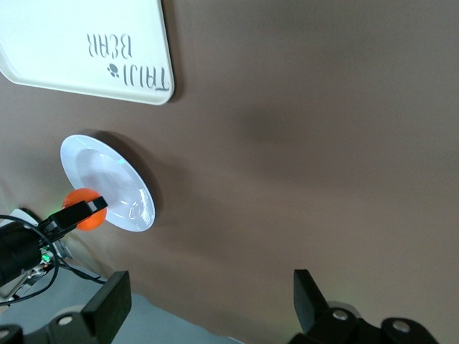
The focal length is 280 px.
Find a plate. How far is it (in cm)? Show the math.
Location: (93, 165)
Endpoints: (65, 139), (151, 225)
Size in the image = sqrt((151 - 65)^2 + (225 - 139)^2) = 122 px
Real size ≈ 21.5 cm
Depth = focal length * real size / size in the image = 280 * 21.5 / 122 = 49.3 cm
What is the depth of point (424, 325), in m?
0.400
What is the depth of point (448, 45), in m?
0.220
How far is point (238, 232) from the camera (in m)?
0.473
